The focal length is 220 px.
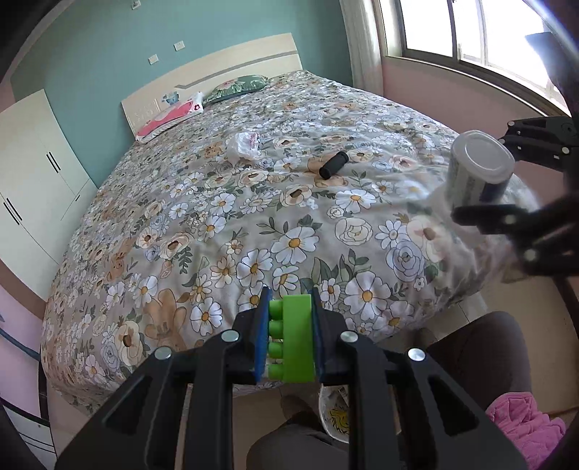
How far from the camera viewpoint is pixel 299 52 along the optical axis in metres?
1.598

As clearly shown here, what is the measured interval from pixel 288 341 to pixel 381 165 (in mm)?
511

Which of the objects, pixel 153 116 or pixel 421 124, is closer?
pixel 421 124

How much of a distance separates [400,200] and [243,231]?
319 mm

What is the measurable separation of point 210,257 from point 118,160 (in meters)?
2.447

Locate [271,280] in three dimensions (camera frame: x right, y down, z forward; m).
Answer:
(-0.033, 0.064, 0.353)

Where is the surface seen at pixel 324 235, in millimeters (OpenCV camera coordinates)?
(56, -8, 379)

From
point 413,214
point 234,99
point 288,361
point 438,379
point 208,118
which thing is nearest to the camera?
point 438,379

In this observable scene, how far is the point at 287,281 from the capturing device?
345 mm

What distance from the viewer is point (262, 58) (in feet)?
5.071

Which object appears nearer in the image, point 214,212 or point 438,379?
point 438,379

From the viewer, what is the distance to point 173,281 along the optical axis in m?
0.399

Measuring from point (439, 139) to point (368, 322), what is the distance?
0.598 metres

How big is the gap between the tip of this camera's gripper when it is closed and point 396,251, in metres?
0.266

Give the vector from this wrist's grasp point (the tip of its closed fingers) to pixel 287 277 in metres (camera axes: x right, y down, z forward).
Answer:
(-0.007, 0.024, 0.217)

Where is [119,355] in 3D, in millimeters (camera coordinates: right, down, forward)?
(-350, 234, 300)

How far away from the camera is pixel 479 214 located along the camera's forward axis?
4.25 inches

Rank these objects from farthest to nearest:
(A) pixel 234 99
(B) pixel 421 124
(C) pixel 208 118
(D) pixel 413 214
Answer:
(A) pixel 234 99 > (C) pixel 208 118 > (B) pixel 421 124 > (D) pixel 413 214

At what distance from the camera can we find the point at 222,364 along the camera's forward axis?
0.207 feet

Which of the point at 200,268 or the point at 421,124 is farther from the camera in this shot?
the point at 421,124

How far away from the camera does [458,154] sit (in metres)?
0.104

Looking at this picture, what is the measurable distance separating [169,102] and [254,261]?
83.19 inches

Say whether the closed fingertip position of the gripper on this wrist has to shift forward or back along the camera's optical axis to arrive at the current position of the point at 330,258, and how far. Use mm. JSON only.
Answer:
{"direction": "forward", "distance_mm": 218}

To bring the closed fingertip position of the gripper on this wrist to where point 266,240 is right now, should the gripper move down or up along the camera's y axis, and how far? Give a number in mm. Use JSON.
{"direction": "up", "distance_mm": 34}

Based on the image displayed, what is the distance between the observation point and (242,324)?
0.292 feet

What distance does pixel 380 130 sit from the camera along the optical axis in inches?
24.48

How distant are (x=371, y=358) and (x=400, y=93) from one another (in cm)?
208.0
